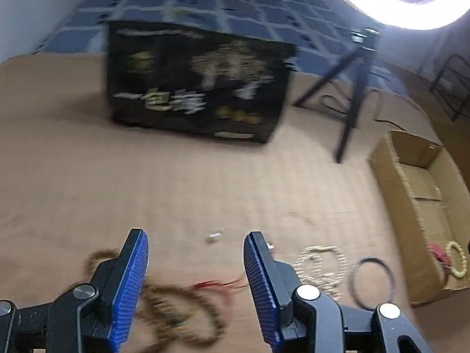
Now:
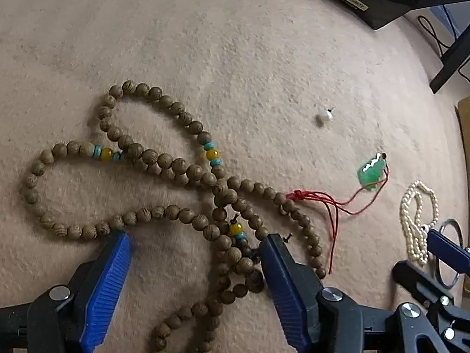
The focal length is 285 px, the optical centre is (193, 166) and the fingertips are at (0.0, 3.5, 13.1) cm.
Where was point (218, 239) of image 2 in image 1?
[152, 318]
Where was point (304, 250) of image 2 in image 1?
[210, 314]
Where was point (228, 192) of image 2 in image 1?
[152, 296]
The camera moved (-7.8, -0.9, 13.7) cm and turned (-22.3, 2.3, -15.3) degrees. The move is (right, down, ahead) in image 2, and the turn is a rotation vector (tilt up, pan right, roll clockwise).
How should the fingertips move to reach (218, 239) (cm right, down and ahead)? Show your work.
Match in image 1: (152, 318)
Lens distortion: too large to triangulate
Estimated depth ≈ 12.4 cm
Right of the camera = (x − centre x) × depth ÷ focal length = (218 − 193) × 12.4 ÷ 285 = 1.1 cm
Down from the camera = (y − centre y) × depth ÷ focal length = (239 − 166) × 12.4 ÷ 285 = 3.2 cm
Offset = (right, down, depth) − fingertips = (1.1, 3.2, 12.4) − (0.0, 3.5, 13.1) = (1.1, -0.3, -0.7) cm
Would closing now pinch that exact spot? yes
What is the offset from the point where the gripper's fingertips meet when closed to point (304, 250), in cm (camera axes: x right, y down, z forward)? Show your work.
Match in image 1: (210, 314)
Lens distortion: too large to triangulate
Estimated depth ≈ 13.8 cm
Right of the camera ≈ 5.9 cm
Down from the camera ≈ 4.4 cm
Offset = (right, down, depth) − fingertips = (5.9, 4.4, 13.8) − (0.0, 3.5, 13.1) = (5.9, 0.9, 0.7) cm
Would closing now pinch that exact spot? no
